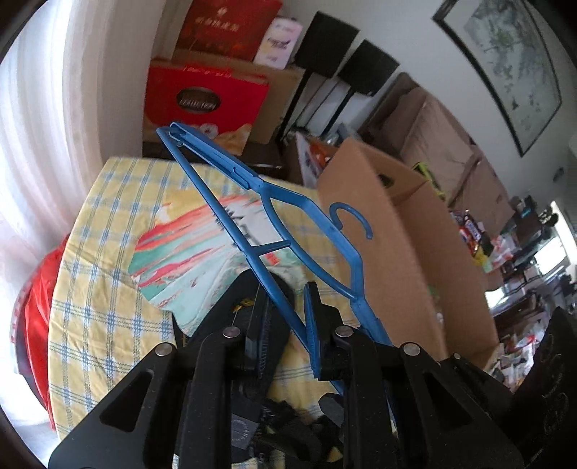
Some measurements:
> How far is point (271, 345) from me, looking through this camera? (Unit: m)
0.19 meters
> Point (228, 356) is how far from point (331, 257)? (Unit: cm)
26 centimeters
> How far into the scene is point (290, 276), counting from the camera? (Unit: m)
0.25 meters
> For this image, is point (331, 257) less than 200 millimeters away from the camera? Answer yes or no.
no
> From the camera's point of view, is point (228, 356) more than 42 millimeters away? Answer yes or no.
yes
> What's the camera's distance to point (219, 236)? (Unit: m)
0.25 meters
